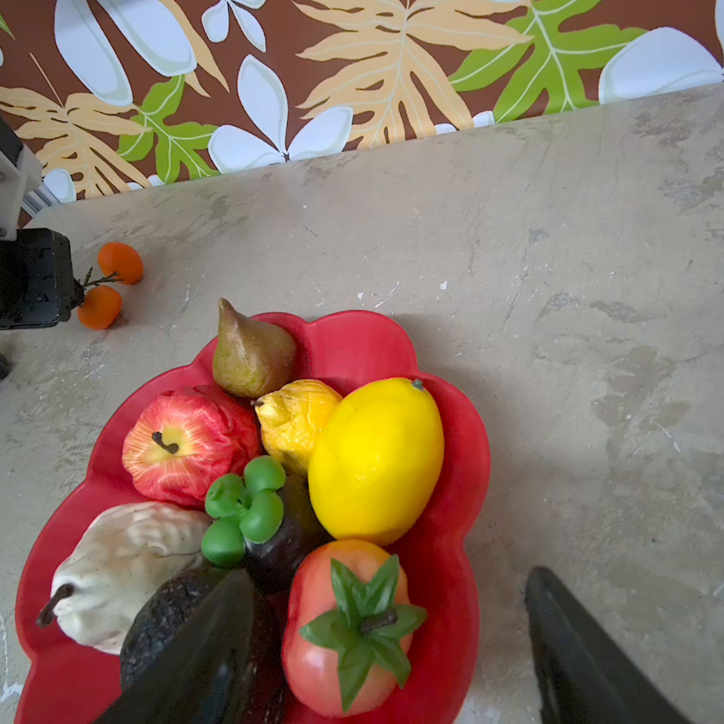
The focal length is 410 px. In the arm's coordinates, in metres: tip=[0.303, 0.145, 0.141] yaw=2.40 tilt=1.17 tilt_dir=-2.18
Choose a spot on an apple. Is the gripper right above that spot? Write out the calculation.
Apple: pixel (194, 440)
Going straight down, the gripper lands at: (441, 642)
Gap right in the image ≈ -0.121 m
Gap up in the image ≈ 0.087 m
Image right, in the arm's axes = (cos(yaw), sin(yaw)) = (cos(2.40), sin(2.40)) = (-0.737, 0.675)
Image up, in the arm's axes = (-sin(yaw), cos(yaw)) = (-0.675, -0.737)
Move = gap right × image right + gap up × image up = -0.121 × (-0.737, 0.675) + 0.087 × (-0.675, -0.737) = (0.030, -0.146) m
Goal = tip + move = (0.303, 0.145) + (0.030, -0.146) = (0.333, -0.001) m
Distance to move = √(0.030² + (-0.146)²) = 0.149 m
Lined up (within 0.02 m)? 0.149 ≥ 0.02, so no
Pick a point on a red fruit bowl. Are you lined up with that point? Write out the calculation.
Red fruit bowl: pixel (355, 349)
Going straight down, the gripper lands at: (441, 642)
Gap right in the image ≈ -0.043 m
Gap up in the image ≈ 0.152 m
Image right, in the arm's axes = (cos(yaw), sin(yaw)) = (cos(2.40), sin(2.40)) = (-0.737, 0.675)
Image up, in the arm's axes = (-sin(yaw), cos(yaw)) = (-0.675, -0.737)
Move = gap right × image right + gap up × image up = -0.043 × (-0.737, 0.675) + 0.152 × (-0.675, -0.737) = (-0.071, -0.141) m
Goal = tip + move = (0.303, 0.145) + (-0.071, -0.141) = (0.232, 0.004) m
Distance to move = √((-0.071)² + (-0.141)²) = 0.158 m
Lined up (within 0.02 m)? 0.158 ≥ 0.02, so no
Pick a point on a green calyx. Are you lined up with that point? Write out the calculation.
Green calyx: pixel (363, 628)
Going straight down, the gripper lands at: (441, 642)
Gap right in the image ≈ -0.025 m
Gap up in the image ≈ 0.003 m
Image right, in the arm's axes = (cos(yaw), sin(yaw)) = (cos(2.40), sin(2.40)) = (-0.737, 0.675)
Image up, in the arm's axes = (-sin(yaw), cos(yaw)) = (-0.675, -0.737)
Move = gap right × image right + gap up × image up = -0.025 × (-0.737, 0.675) + 0.003 × (-0.675, -0.737) = (0.016, -0.019) m
Goal = tip + move = (0.303, 0.145) + (0.016, -0.019) = (0.319, 0.126) m
Distance to move = √(0.016² + (-0.019)²) = 0.025 m
Lined up (within 0.02 m)? 0.025 ≥ 0.02, so no
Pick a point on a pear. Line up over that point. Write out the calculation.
Pear: pixel (254, 354)
Going straight down, the gripper lands at: (441, 642)
Gap right in the image ≈ -0.095 m
Gap up in the image ≈ 0.136 m
Image right, in the arm's axes = (cos(yaw), sin(yaw)) = (cos(2.40), sin(2.40)) = (-0.737, 0.675)
Image up, in the arm's axes = (-sin(yaw), cos(yaw)) = (-0.675, -0.737)
Move = gap right × image right + gap up × image up = -0.095 × (-0.737, 0.675) + 0.136 × (-0.675, -0.737) = (-0.022, -0.164) m
Goal = tip + move = (0.303, 0.145) + (-0.022, -0.164) = (0.281, -0.019) m
Distance to move = √((-0.022)² + (-0.164)²) = 0.165 m
Lined up to begin with (within 0.02 m)? 0.165 ≥ 0.02, so no
